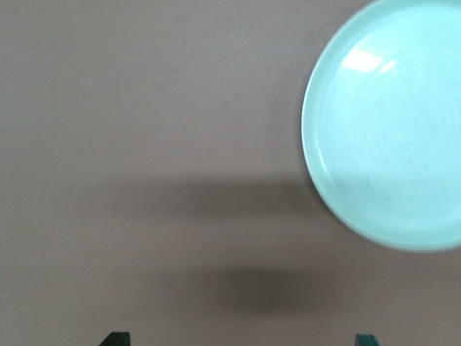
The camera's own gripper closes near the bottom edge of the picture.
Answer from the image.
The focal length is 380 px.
Query: On which side, left or right, of the fingers is the plate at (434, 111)?
Result: right
Query: What distance along the pointing axis separates the jaws from the plate in cm? Leave out the unit.
Result: 12.3
